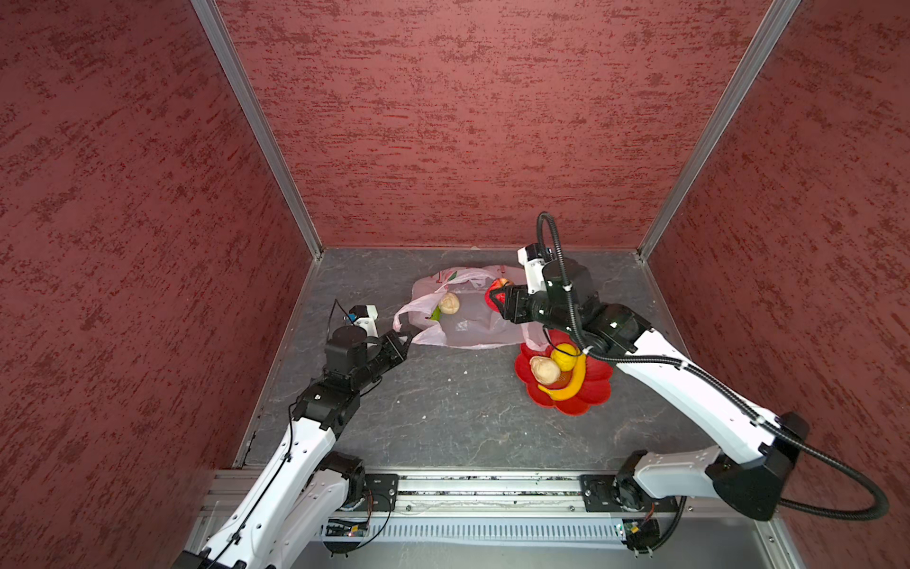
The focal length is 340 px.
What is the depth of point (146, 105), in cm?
60.2
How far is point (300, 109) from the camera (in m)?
0.888
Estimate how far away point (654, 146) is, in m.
0.968
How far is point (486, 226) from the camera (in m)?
1.186
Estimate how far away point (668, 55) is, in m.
0.794
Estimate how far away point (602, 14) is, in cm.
72.8
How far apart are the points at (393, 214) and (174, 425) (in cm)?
77.0
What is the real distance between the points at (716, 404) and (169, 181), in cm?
96.3
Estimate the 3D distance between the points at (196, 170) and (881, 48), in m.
1.260
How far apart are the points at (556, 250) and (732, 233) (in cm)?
67.8
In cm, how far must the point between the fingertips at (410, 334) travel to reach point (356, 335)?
20.2
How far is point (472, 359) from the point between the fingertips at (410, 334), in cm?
25.6
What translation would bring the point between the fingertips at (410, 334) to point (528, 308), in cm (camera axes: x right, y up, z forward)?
23.9, 7.0, -15.3
